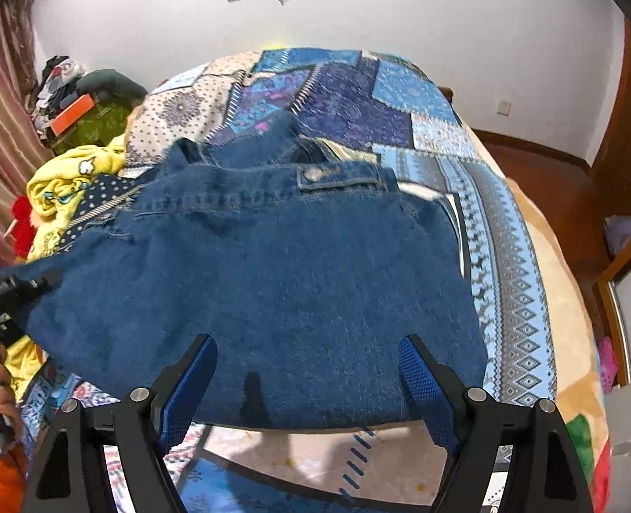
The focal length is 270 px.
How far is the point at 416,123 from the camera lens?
17.17 inches

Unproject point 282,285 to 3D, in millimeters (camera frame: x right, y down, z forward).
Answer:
(-24, 21, 195)

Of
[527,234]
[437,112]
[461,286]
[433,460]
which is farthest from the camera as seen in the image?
[437,112]

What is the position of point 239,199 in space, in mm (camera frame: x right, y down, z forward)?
(-72, -55, 246)

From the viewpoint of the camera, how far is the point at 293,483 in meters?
0.12

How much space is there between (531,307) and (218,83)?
0.68 meters

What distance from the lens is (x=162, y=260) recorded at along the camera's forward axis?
203 mm

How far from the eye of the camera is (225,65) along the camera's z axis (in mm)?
536

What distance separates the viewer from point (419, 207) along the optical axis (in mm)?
230

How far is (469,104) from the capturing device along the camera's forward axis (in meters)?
1.16

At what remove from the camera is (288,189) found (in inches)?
9.45

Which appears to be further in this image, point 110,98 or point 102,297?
point 110,98

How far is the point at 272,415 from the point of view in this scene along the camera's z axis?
14.0 centimetres

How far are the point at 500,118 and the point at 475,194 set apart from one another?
1470 millimetres

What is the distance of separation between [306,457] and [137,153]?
61.8cm

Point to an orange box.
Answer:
[73, 110]

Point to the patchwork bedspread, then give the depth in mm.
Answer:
(393, 88), 487 mm

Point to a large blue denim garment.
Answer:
(279,268)

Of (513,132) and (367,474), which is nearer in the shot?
(367,474)

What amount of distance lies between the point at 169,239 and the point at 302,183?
12.9 cm

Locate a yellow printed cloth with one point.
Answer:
[68,185]
